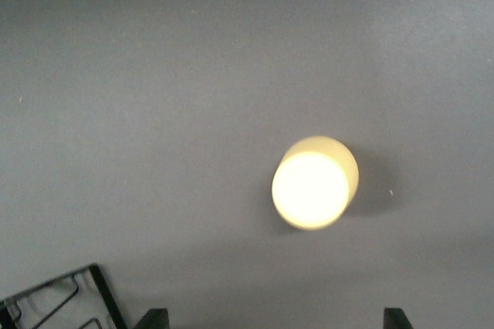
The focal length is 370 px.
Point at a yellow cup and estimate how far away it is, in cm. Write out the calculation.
Pixel: (311, 187)
Edge pixels: (278, 165), (351, 201)
Size in pixels = sqrt((351 - 278)^2 + (201 - 165)^2) = 81 px
Real size ≈ 6.2 cm
Distance = focal length * real size / size in pixels = 370 * 6.2 / 81 = 28.3 cm
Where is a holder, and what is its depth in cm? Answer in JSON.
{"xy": [45, 314], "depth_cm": 41.1}
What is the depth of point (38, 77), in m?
0.37
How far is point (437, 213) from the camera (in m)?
0.34
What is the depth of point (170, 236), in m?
0.38
